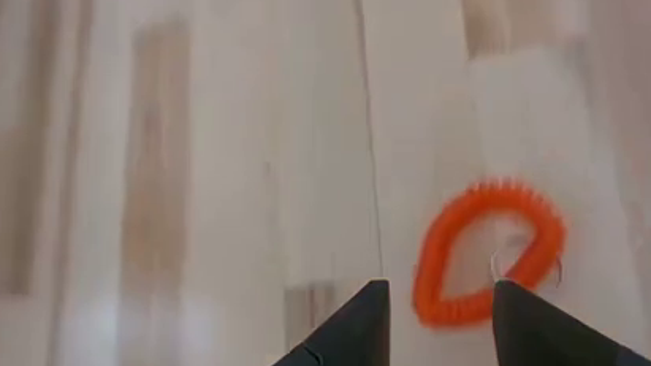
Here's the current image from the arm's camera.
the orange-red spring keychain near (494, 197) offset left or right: Right by 1.0 inches.
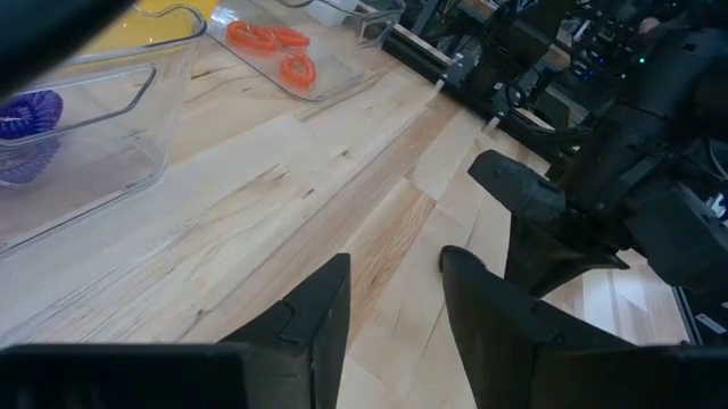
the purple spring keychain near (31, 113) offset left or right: Left by 8.3 inches.
